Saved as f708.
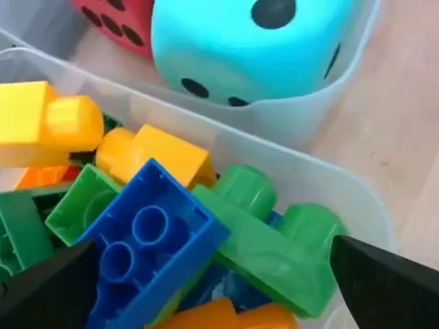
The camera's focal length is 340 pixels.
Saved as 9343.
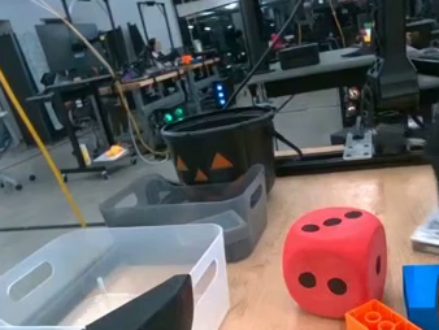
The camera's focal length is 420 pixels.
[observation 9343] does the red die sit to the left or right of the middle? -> right
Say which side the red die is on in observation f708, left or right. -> left
